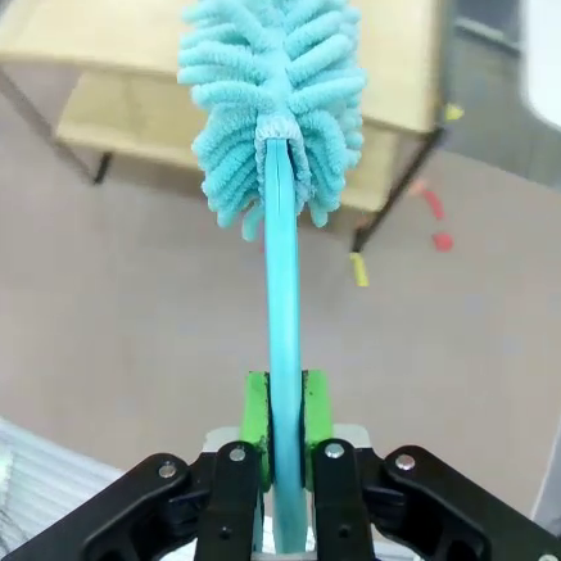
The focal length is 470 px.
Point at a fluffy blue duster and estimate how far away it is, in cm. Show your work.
Position in the image: (268, 53)
Endpoints: (191, 92), (360, 92)
Span in the image = 360 − 191 = 169 px
True span ≈ 5.4 cm
Depth = focal length × true span / span in the image = 470 × 5.4 / 169 = 15.0 cm
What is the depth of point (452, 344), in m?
0.59
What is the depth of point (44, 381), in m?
0.65
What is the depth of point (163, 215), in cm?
67.6
